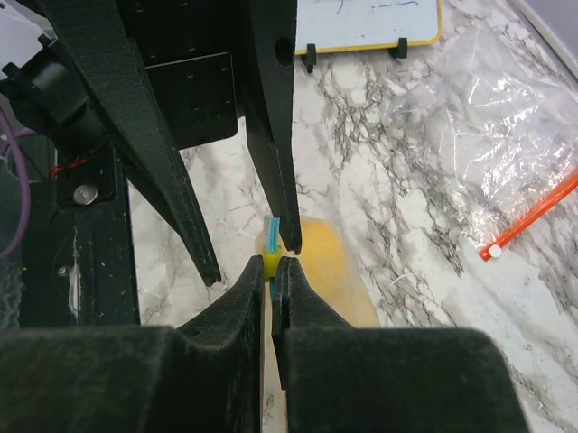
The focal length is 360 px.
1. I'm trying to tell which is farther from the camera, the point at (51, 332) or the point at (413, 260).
the point at (413, 260)
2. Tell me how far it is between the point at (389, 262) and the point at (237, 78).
0.330 m
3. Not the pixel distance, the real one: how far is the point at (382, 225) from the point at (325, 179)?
0.096 m
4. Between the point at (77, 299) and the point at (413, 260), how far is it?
0.396 m
